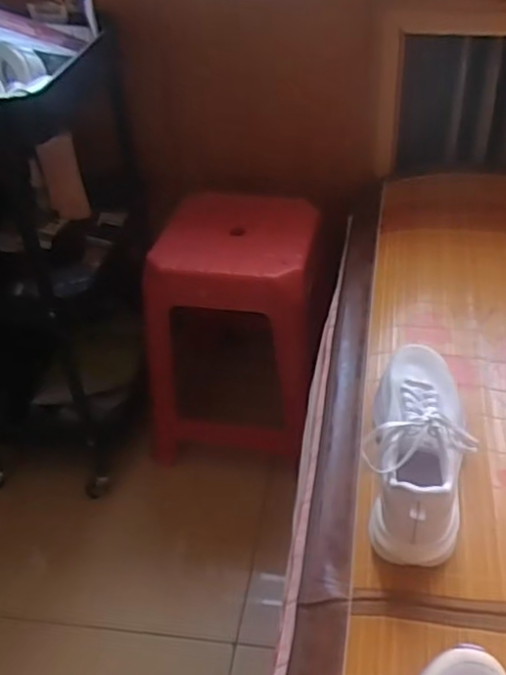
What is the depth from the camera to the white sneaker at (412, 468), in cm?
66.9
